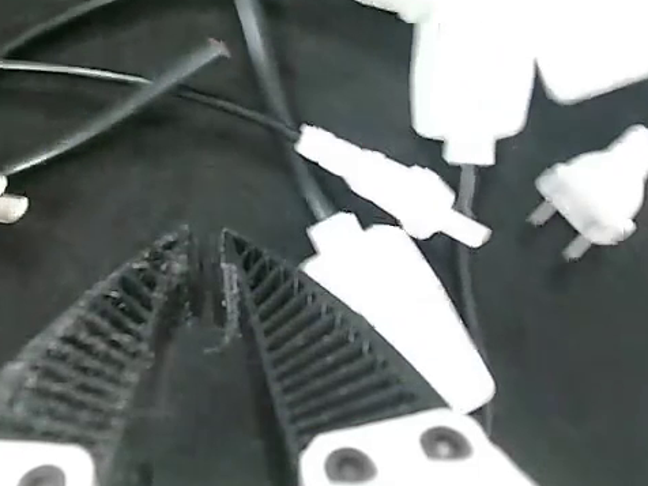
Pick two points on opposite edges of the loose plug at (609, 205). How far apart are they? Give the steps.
Actual size ≈ 2.5 cm
Opposite edges: (584, 154), (625, 237)
Size in pixels = √((625 - 584)² + (237 - 154)²) = 93 px
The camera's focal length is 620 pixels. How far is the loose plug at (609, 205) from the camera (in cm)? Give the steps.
Distance from the camera = focal length × actual size / size in pixels = 620 × 2.5 / 93 = 16.7 cm
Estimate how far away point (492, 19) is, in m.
0.157
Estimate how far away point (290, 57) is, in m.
0.177
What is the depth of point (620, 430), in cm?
18.0
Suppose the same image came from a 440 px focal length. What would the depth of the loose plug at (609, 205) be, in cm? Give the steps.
Distance from the camera = focal length × actual size / size in pixels = 440 × 2.5 / 93 = 11.8 cm
